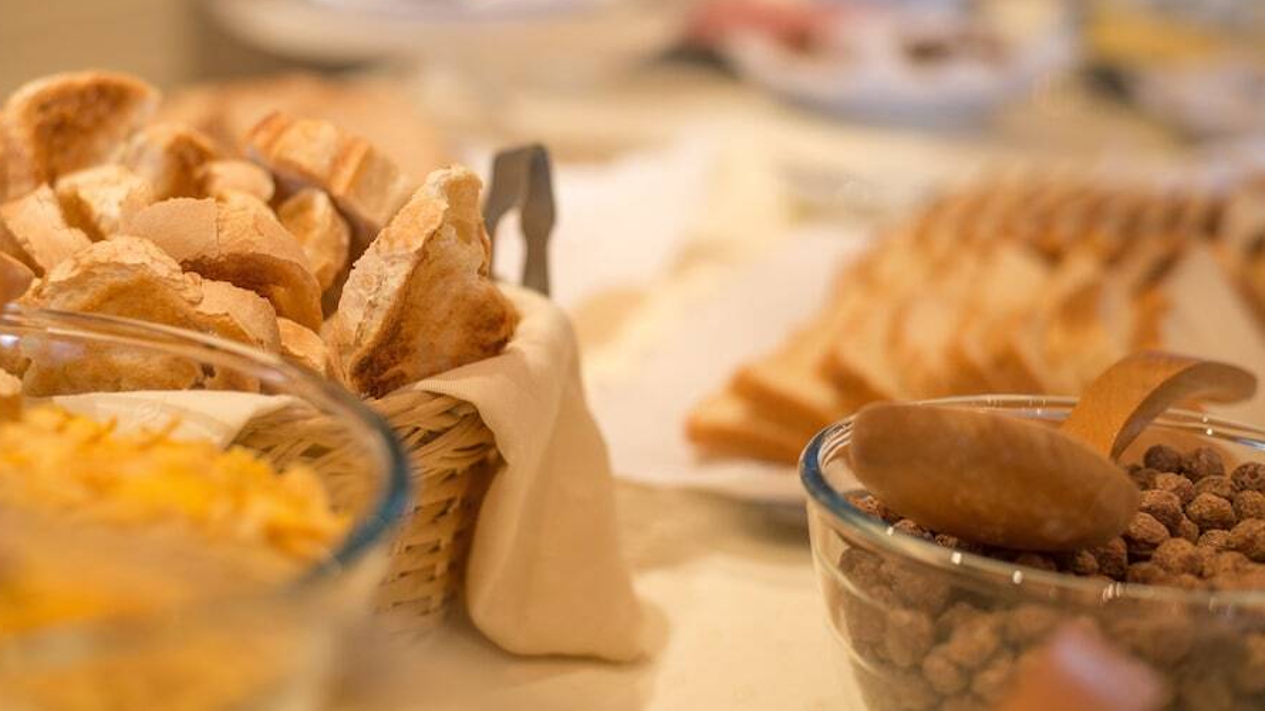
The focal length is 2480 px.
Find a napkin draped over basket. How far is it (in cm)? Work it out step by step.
Location: (502, 499)
Endpoints: (437, 377), (596, 656)
Apparent size = √((596 - 437)² + (656 - 377)²) = 321 px
Real size ≈ 12.8 cm
Depth = focal length × real size / apparent size = 2480 × 12.8 / 321 = 98.9 cm
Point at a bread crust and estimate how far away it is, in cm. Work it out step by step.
Location: (235, 250)
Endpoints: (148, 206), (321, 295)
Apparent size = √((321 - 148)² + (295 - 206)²) = 195 px
Real size ≈ 7.5 cm
Depth = focal length × real size / apparent size = 2480 × 7.5 / 195 = 95.4 cm
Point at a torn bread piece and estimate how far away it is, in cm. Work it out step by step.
Location: (422, 293)
Endpoints: (368, 393), (479, 179)
Apparent size = √((479 - 368)² + (393 - 179)²) = 241 px
Real size ≈ 9.3 cm
Depth = focal length × real size / apparent size = 2480 × 9.3 / 241 = 95.7 cm
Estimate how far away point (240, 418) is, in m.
0.852
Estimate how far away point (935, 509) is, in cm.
87.7
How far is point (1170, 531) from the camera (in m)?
0.905
